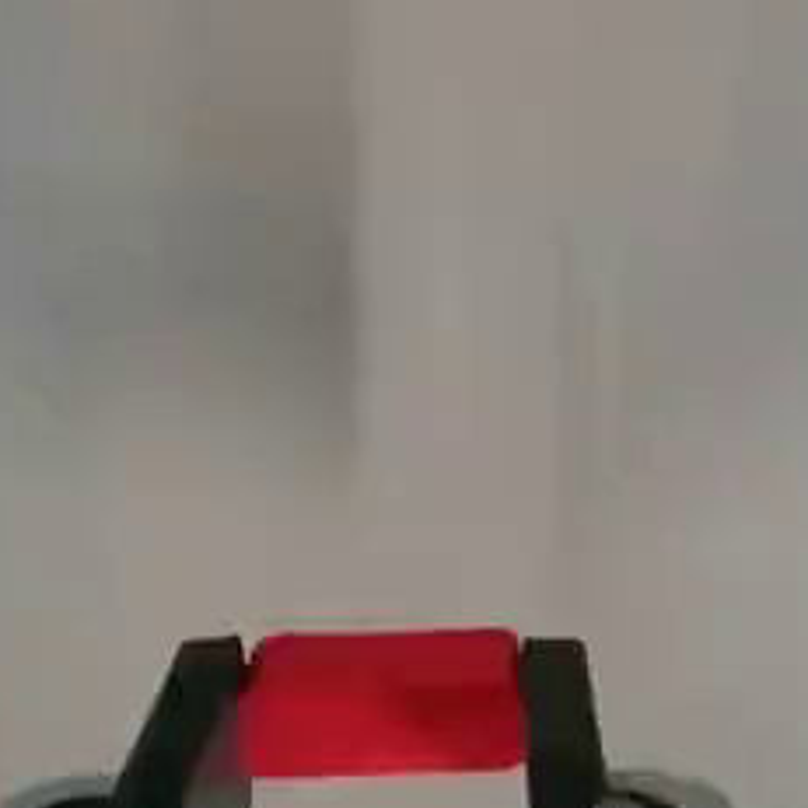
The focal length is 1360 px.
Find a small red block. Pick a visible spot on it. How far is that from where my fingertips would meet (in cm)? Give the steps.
Where the fingertips would meet: at (392, 697), depth ≈ 15.6 cm
Small red block: at (341, 704), depth ≈ 14.5 cm
Ahead = object depth − fingertip depth = 14.5 − 15.6 = -1.1 cm
Right of the fingertips ≈ -0.5 cm
Down from the fingertips ≈ -0.3 cm
Straight-line distance = √(ahead² + right² + down²) = √((-1.1)² + (-0.5)² + (-0.3)²) = 1.2 cm
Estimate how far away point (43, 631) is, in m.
0.224
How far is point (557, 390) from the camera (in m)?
0.211
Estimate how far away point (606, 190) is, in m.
0.204
